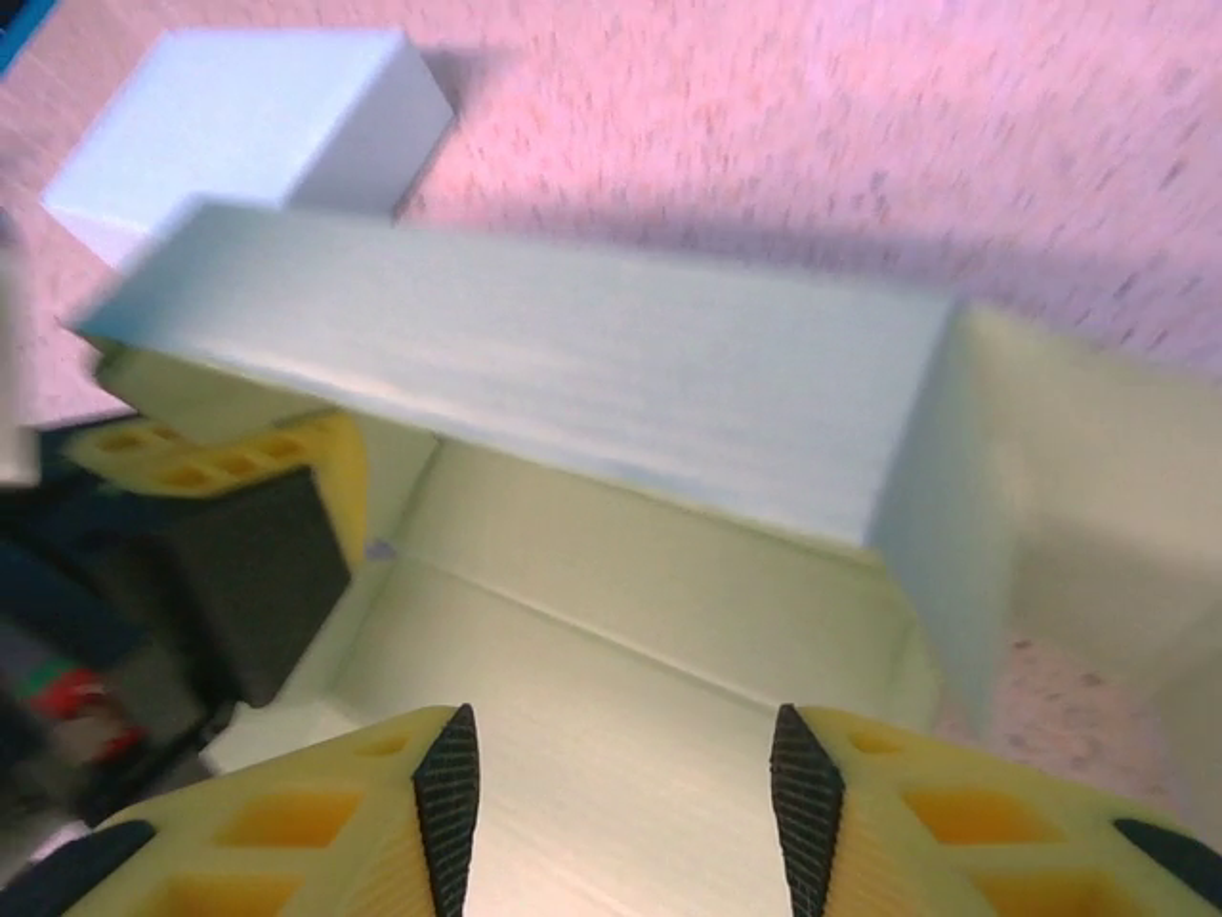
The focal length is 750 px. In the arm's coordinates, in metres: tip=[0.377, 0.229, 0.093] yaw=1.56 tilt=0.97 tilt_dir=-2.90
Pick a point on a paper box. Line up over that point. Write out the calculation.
Paper box: at (329, 119)
Where the gripper would land: (756, 784)
Gap right in the picture ≈ -0.120 m
Gap up in the picture ≈ 0.215 m
Picture right, in the arm's axes = (cos(yaw), sin(yaw)) = (cos(1.56), sin(1.56)) = (0.011, 1.000)
Picture up, in the arm's axes = (-sin(yaw), cos(yaw)) = (-1.000, 0.011)
Move = gap right × picture right + gap up × picture up = -0.120 × (0.011, 1.000) + 0.215 × (-1.000, 0.011) = (-0.216, -0.118) m
Target = tip + move = (0.377, 0.229) + (-0.216, -0.118) = (0.161, 0.111) m
Length of the move = √((-0.216)² + (-0.118)²) = 0.246 m
Lined up already (within 0.02 m)? 0.246 ≥ 0.02, so no
